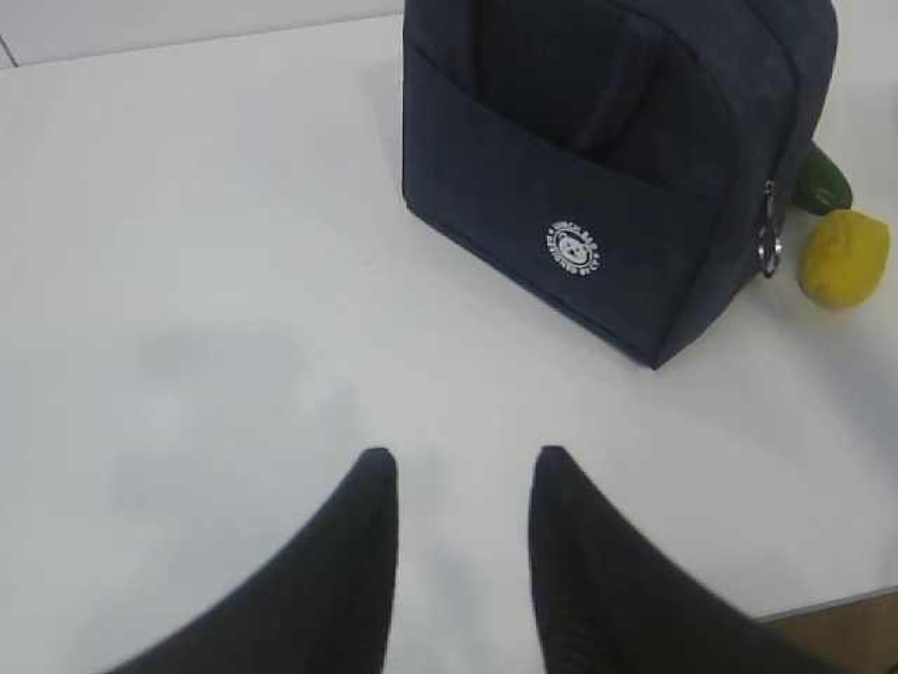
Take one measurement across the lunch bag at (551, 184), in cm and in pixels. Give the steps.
Actual span ≈ 23.9 cm
Edges: (401, 184), (793, 184)
Span in the image = 793 - 401 = 392 px
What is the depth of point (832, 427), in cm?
37.9
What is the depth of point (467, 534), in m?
0.350
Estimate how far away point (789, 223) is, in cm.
46.2
